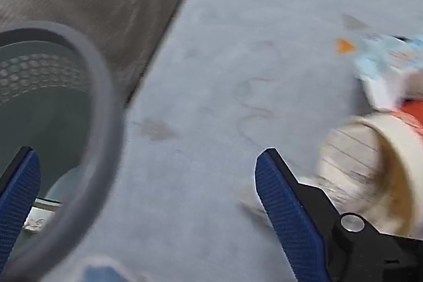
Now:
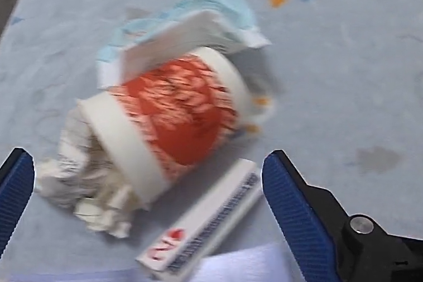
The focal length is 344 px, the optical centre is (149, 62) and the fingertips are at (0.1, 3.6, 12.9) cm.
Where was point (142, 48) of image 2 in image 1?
[417, 75]
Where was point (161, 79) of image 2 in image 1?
out of view
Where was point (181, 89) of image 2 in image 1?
out of view
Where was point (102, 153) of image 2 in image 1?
[378, 186]
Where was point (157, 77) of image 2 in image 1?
out of view
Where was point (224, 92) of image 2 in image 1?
out of view
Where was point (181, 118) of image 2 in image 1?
out of view
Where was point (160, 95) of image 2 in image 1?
out of view
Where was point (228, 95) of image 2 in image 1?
out of view
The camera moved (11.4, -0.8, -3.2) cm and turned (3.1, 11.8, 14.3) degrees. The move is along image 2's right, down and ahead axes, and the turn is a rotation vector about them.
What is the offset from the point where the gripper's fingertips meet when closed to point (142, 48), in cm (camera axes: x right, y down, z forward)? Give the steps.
Match in image 1: (417, 75)
Lens distortion: too large to triangulate
Estimated depth ≈ 19.8 cm
Right of the camera = (x - centre x) × depth / focal length = (142 - 149) × 19.8 / 344 = -0.4 cm
Down from the camera = (y - centre y) × depth / focal length = (48 - 62) × 19.8 / 344 = -0.8 cm
Offset = (right, down, depth) - fingertips = (-0.4, -0.8, 19.8) - (0.1, 3.6, 12.9) = (-0.5, -4.4, 6.9) cm
Would the fingertips close on that exact spot? no
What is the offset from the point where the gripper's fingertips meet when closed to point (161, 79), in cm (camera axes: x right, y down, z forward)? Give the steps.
Match in image 1: out of view, so can't triangulate
Estimated depth ≈ 18.1 cm
Right of the camera = (x - centre x) × depth / focal length = (161 - 149) × 18.1 / 344 = 0.6 cm
Down from the camera = (y - centre y) × depth / focal length = (79 - 62) × 18.1 / 344 = 0.9 cm
Offset = (right, down, depth) - fingertips = (0.6, 0.9, 18.1) - (0.1, 3.6, 12.9) = (0.5, -2.7, 5.2) cm
Would the fingertips close on that exact spot? no
